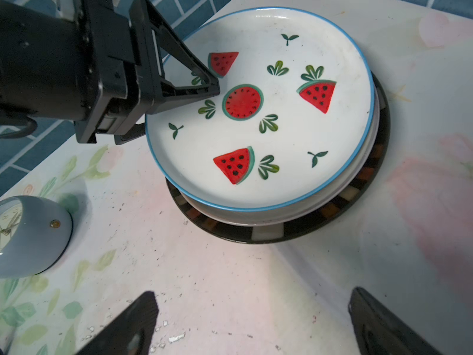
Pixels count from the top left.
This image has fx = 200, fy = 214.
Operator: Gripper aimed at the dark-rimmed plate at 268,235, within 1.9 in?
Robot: yes
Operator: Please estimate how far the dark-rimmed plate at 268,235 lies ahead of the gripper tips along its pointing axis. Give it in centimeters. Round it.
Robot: ~6 cm
